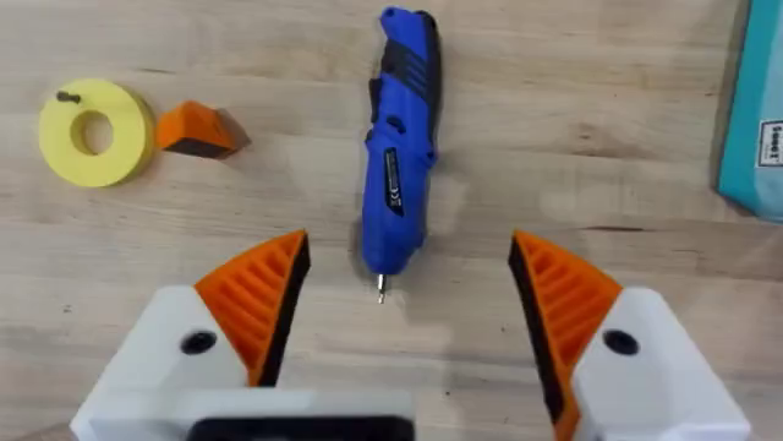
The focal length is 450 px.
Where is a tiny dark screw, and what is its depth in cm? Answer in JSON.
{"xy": [67, 96], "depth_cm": 35.4}
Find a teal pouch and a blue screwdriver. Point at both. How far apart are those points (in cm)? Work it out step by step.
Teal pouch: pixel (759, 112), depth ≈ 33.3 cm
Blue screwdriver: pixel (398, 161), depth ≈ 33.2 cm
Offset across the image ≈ 27.1 cm
Depth offset = 33.3 - 33.2 = 0.1 cm
Total distance = √(offset across the image² + depth offset²) = √(27.1² + 0.1²) = 27.1 cm
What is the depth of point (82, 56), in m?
0.377
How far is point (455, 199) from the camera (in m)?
0.374
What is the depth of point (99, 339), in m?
0.388
